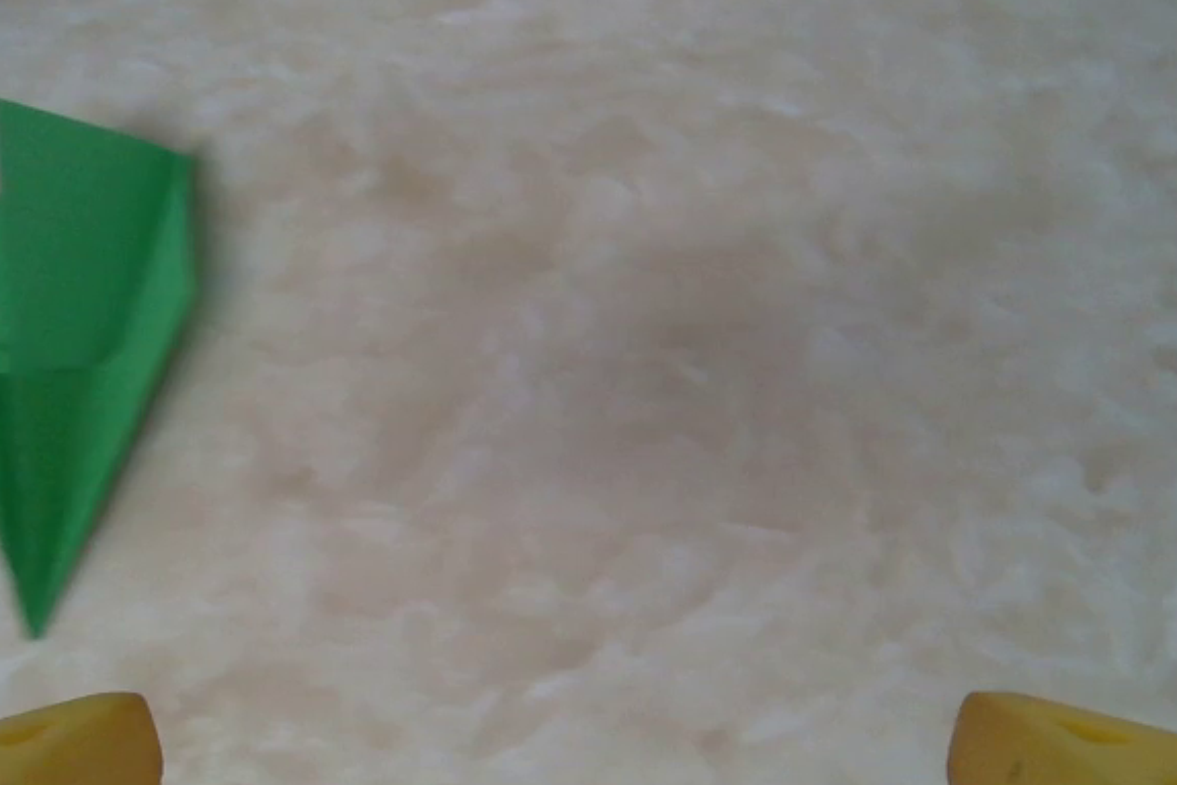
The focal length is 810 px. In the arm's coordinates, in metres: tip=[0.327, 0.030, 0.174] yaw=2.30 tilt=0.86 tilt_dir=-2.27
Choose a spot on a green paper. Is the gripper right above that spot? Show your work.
Green paper: pixel (48, 320)
Where the gripper would land: (640, 755)
Offset right in the picture: about -0.211 m
Offset up in the picture: about 0.151 m
Picture right, in the arm's axes = (cos(yaw), sin(yaw)) = (cos(2.30), sin(2.30)) = (-0.666, 0.746)
Picture up, in the arm's axes = (-sin(yaw), cos(yaw)) = (-0.746, -0.666)
Move = offset right * picture right + offset up * picture up = -0.211 * (-0.666, 0.746) + 0.151 * (-0.746, -0.666) = (0.028, -0.258) m
Goal = tip + move = (0.327, 0.030) + (0.028, -0.258) = (0.355, -0.228) m
Length of the move = sqrt(0.028^2 + (-0.258)^2) = 0.260 m
Lined up (within 0.02 m)? 0.260 >= 0.02, so no
